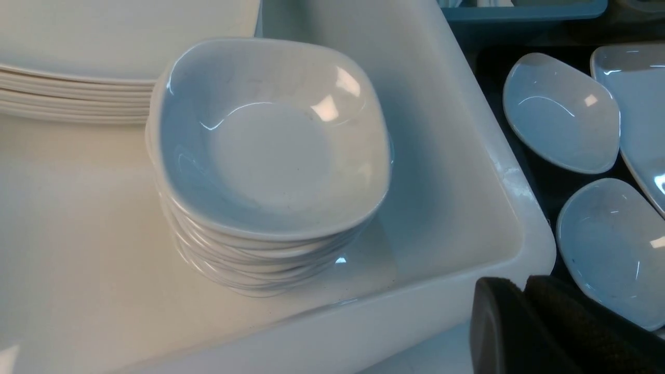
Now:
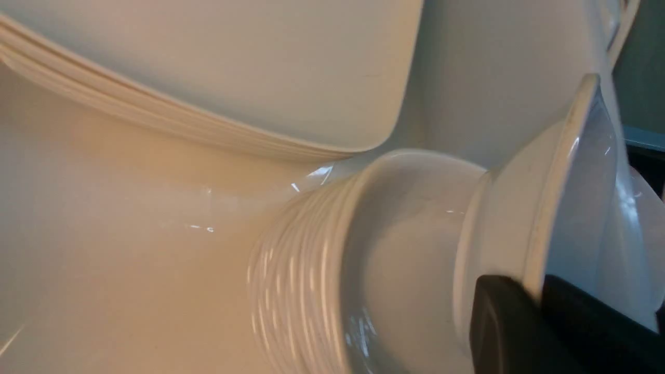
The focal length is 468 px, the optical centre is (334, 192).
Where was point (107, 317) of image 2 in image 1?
[72, 269]
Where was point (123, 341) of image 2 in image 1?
[88, 285]
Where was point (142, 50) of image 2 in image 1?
[43, 52]
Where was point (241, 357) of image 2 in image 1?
[194, 283]
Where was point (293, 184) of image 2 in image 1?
hidden
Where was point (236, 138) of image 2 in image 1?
[135, 101]
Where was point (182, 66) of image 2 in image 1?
[75, 56]
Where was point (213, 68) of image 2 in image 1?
[100, 52]
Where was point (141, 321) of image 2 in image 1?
[100, 268]
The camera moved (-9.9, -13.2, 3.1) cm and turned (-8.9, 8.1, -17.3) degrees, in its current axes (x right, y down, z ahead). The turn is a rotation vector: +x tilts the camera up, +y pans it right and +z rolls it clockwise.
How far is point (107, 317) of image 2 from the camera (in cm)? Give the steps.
In image 1: (72, 269)
Lens distortion: small
Without the rotation = (72, 269) rotated by (8.9, -8.1, 17.3) degrees = (-23, 101)
Parallax in y = 101 - 317 = -216 px
Pixels from centre = 101 - 192 = -91 px
Depth = (focal length × move down - pixels from centre × move ahead) / parallax = (468 × (-13.2) - (-91) × 3.1) / (-216) = (-6177.6 - (-282.1)) / (-216) = -5895.5 / (-216) = 27.3 cm
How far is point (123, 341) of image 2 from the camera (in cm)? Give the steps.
In image 1: (88, 285)
Lens distortion: small
Without the rotation = (88, 285) rotated by (8.9, -8.1, 17.3) degrees = (-8, 123)
Parallax in y = 123 - 341 = -218 px
Pixels from centre = 123 - 192 = -69 px
Depth = (focal length × move down - pixels from centre × move ahead) / parallax = (468 × (-13.2) - (-69) × 3.1) / (-218) = (-6177.6 - (-213.9)) / (-218) = -5963.7 / (-218) = 27.4 cm
